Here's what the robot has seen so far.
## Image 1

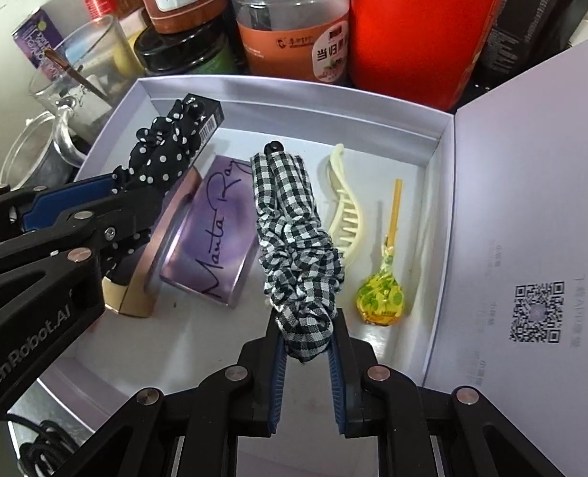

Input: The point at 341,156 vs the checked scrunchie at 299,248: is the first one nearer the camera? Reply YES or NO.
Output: NO.
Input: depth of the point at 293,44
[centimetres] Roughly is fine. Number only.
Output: 16
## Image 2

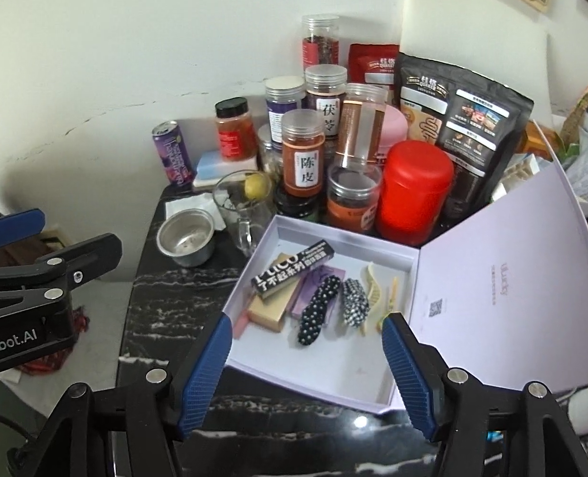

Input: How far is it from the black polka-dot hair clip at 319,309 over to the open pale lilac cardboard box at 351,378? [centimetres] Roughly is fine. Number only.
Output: 10
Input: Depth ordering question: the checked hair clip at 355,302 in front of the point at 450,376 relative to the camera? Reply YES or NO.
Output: NO.
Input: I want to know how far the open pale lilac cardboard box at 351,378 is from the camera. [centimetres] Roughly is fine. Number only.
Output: 33
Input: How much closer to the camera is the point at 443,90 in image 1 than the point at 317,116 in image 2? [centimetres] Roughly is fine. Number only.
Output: 19
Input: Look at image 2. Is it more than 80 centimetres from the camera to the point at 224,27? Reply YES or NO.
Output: NO.
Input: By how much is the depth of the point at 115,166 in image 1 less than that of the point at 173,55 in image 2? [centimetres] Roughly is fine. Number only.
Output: 23
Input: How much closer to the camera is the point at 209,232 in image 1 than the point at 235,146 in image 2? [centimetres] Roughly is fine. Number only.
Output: 33
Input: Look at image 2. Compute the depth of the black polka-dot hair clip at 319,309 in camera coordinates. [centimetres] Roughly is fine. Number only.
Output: 36
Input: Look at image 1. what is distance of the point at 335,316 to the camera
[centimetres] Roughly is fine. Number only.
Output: 11
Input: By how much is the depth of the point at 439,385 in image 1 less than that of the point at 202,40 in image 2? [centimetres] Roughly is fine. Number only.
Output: 31
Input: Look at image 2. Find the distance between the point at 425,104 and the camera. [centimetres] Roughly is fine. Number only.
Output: 40
